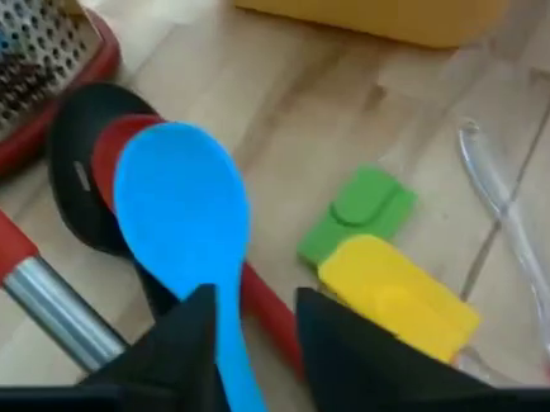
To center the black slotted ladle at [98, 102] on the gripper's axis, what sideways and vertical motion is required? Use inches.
left: 2.9 in, then up: 1.8 in
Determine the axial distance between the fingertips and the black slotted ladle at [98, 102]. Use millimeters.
approx. 129 mm
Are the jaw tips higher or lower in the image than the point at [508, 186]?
lower
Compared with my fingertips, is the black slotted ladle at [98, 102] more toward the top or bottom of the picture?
top
